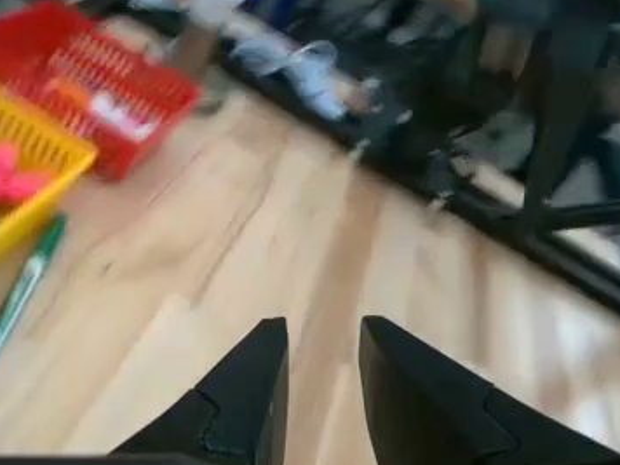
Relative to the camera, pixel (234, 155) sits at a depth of 535 millimeters.
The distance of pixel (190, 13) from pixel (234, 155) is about 139 millimeters.
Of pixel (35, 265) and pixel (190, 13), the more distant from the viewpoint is pixel (190, 13).
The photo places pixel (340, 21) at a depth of 2849 millimeters.
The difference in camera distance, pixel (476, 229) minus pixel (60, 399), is 373 millimeters.
